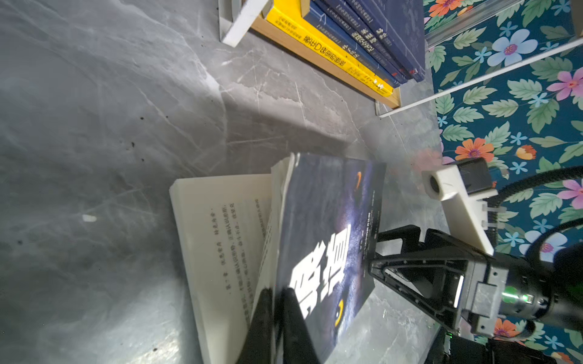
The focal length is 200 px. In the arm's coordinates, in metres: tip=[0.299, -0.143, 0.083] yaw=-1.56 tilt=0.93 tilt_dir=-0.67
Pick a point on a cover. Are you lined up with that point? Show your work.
Cover: pixel (332, 197)
Going straight down, the gripper lands at: (226, 276)
Error right in the picture: about 0.044 m
Error up in the picture: about 0.049 m
Picture right, in the arm's axes = (cos(yaw), sin(yaw)) = (cos(-1.56), sin(-1.56)) = (0.011, -1.000)
Picture up, in the arm's axes = (-sin(yaw), cos(yaw)) = (1.000, 0.011)
Move = error right * picture right + error up * picture up = 0.044 * (0.011, -1.000) + 0.049 * (1.000, 0.011) = (0.049, -0.043) m
Target = tip + move = (0.299, -0.143) + (0.049, -0.043) = (0.348, -0.186) m
Length of the move = sqrt(0.049^2 + (-0.043)^2) = 0.065 m
Lined up (within 0.02 m)? 0.065 >= 0.02, so no
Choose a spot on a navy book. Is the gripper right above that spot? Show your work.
Navy book: pixel (393, 18)
Going straight down, the gripper lands at: (226, 276)
Error right in the picture: about 0.114 m
Error up in the picture: about 0.210 m
Picture right, in the arm's axes = (cos(yaw), sin(yaw)) = (cos(-1.56), sin(-1.56)) = (0.011, -1.000)
Picture up, in the arm's axes = (-sin(yaw), cos(yaw)) = (1.000, 0.011)
Move = error right * picture right + error up * picture up = 0.114 * (0.011, -1.000) + 0.210 * (1.000, 0.011) = (0.211, -0.112) m
Target = tip + move = (0.299, -0.143) + (0.211, -0.112) = (0.510, -0.255) m
Length of the move = sqrt(0.211^2 + (-0.112)^2) = 0.239 m
Lined up (within 0.02 m)? 0.239 >= 0.02, so no
